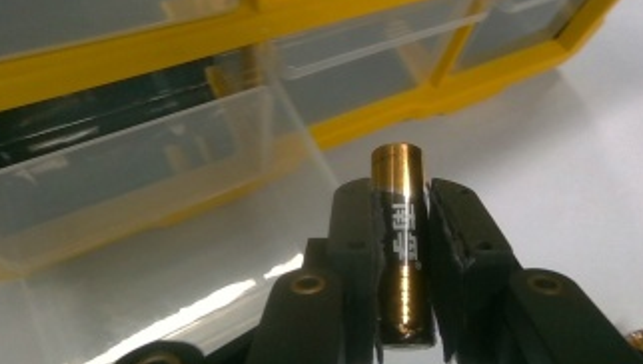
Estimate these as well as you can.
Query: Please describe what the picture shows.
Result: A black gripper holds a black and gold battery in front of a yellow-framed storage unit with clear plastic drawers on a white surface.
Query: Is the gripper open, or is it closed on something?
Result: The gripper is closed on an object held between its fingers.
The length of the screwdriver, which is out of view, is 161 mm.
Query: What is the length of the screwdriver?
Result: 161 mm
Query: Now determine: pixel [520, 147] or pixel [410, 249], which is farther from the camera?
Result: Pixel [520, 147].
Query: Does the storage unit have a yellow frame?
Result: Yes, it does.
